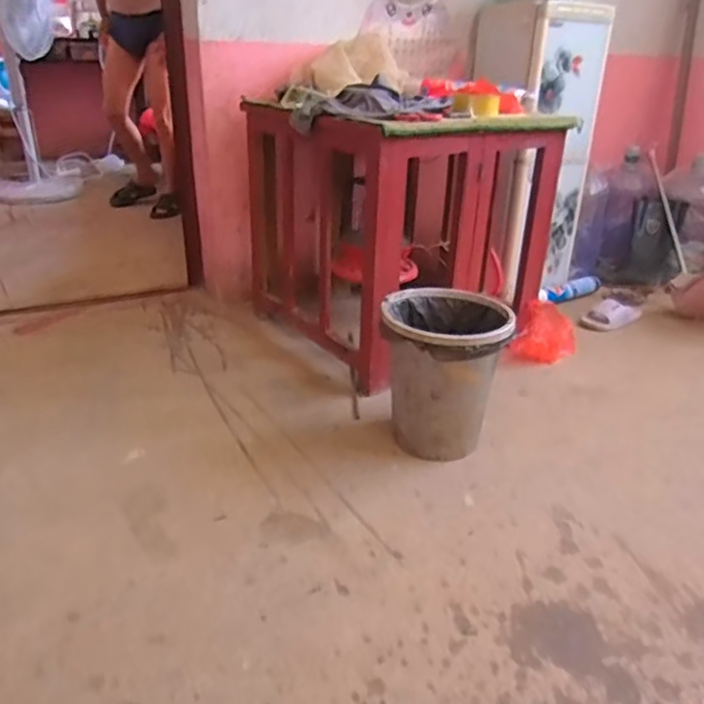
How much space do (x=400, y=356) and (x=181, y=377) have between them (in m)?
0.638

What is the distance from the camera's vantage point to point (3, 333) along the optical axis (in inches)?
67.03

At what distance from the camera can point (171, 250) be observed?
2.220 m

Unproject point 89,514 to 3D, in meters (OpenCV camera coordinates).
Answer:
(-0.469, 0.290, 1.100)

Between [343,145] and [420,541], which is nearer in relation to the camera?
[420,541]

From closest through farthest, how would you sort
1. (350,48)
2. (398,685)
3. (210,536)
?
(398,685), (210,536), (350,48)

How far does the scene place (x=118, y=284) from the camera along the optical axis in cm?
201.6

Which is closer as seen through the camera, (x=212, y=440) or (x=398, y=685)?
(x=398, y=685)

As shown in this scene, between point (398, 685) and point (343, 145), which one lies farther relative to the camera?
point (343, 145)

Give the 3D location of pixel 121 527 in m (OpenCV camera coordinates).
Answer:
(-0.405, 0.309, 1.081)

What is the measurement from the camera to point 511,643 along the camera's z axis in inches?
35.43

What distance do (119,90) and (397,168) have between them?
172.0 cm

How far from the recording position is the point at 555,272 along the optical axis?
6.862 feet

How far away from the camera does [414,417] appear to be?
123.4 cm

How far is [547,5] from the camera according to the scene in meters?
1.671

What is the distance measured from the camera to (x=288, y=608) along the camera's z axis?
0.941m

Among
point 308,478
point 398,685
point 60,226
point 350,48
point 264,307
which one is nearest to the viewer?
point 398,685

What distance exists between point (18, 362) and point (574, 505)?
4.427ft

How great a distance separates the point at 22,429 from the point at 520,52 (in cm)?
161.6

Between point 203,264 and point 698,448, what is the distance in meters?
1.447

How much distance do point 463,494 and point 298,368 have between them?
60.2 centimetres

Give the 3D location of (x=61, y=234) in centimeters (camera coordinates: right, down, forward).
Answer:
(-116.1, -47.0, 245.6)

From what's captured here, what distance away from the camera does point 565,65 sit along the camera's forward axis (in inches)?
69.82
